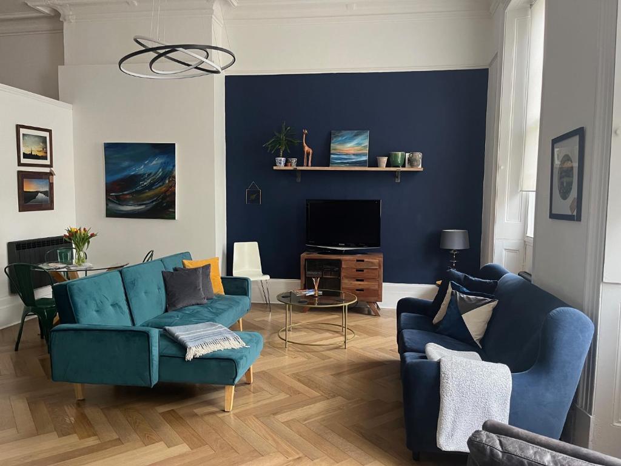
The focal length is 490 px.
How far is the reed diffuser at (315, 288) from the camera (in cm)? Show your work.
Endpoints: (316, 277), (315, 296)
Real size ≈ 19.4 cm
Size in the image = sqrt((316 - 315)^2 + (296 - 277)^2) = 19 px
Depth = focal length * real size / size in the image = 490 * 19.4 / 19 = 500.3 cm
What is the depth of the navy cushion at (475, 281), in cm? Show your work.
Endpoints: (447, 273), (497, 285)
Real size ≈ 41.3 cm
Size in the image = sqrt((497 - 447)^2 + (285 - 273)^2) = 51 px
Depth = focal length * real size / size in the image = 490 * 41.3 / 51 = 396.8 cm
